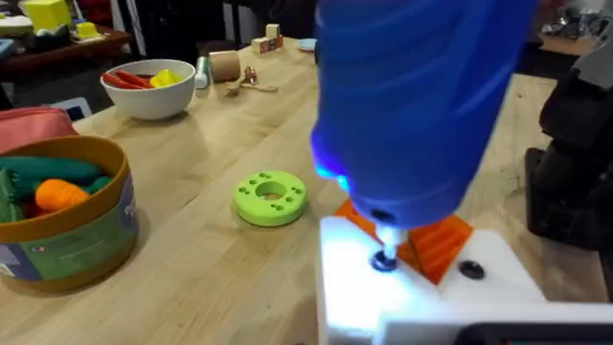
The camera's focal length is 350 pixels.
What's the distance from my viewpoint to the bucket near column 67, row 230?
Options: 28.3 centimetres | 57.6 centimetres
28.3 centimetres
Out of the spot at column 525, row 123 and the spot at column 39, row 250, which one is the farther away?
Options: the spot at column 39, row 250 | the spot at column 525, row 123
the spot at column 525, row 123
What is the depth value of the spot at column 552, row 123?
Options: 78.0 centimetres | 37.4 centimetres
37.4 centimetres
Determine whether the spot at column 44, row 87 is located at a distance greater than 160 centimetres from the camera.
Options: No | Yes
Yes
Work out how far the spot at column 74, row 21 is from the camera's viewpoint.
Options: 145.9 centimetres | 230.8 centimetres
145.9 centimetres
